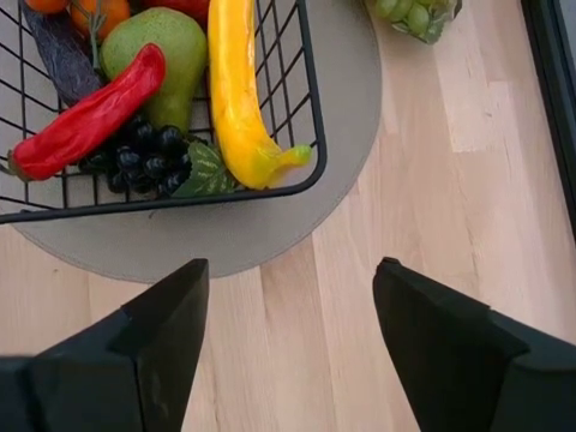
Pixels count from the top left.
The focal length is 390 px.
Are the robot's fingers to the right of the pear?
yes
What lateral direction should the gripper take to retreat from the red pepper?
right
